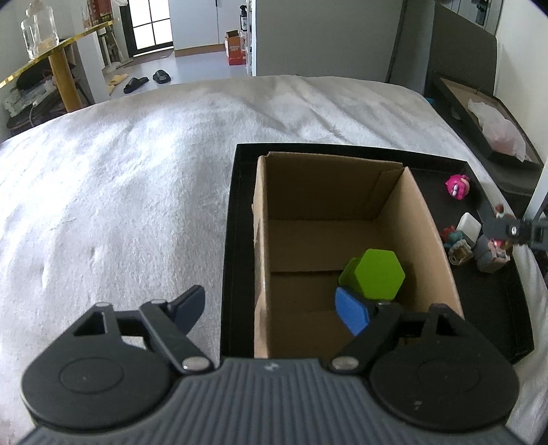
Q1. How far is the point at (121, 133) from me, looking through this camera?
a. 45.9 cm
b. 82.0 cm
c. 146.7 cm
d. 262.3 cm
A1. a

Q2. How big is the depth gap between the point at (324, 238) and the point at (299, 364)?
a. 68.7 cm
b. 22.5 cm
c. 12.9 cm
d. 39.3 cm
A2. b

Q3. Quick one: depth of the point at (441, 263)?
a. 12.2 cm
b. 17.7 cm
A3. b

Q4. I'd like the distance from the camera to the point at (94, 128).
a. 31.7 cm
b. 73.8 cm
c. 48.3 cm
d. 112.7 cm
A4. c

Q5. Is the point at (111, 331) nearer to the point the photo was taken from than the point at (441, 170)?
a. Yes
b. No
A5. a

